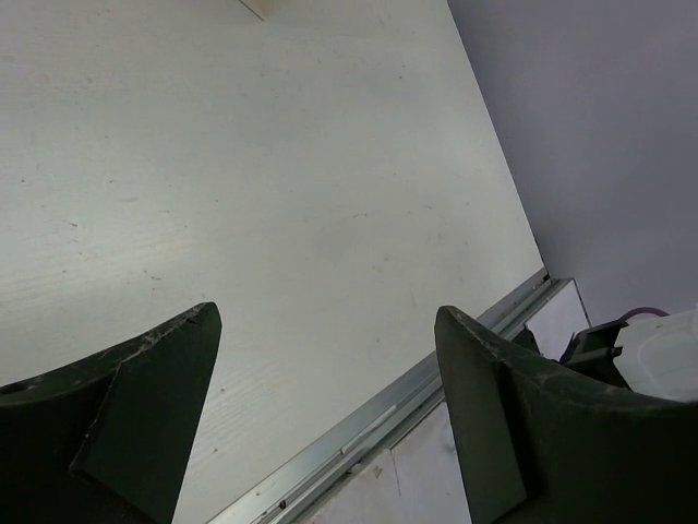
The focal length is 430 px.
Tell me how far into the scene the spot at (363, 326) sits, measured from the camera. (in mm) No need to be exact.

The camera is separated from the spot at (363, 326) by 386 millimeters.

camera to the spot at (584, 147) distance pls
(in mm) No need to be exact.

The camera sees the spot at (584, 147) at a depth of 622 millimeters.

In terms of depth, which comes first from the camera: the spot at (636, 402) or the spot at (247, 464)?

Measured from the camera, the closer of the spot at (636, 402) and the spot at (247, 464) is the spot at (636, 402).

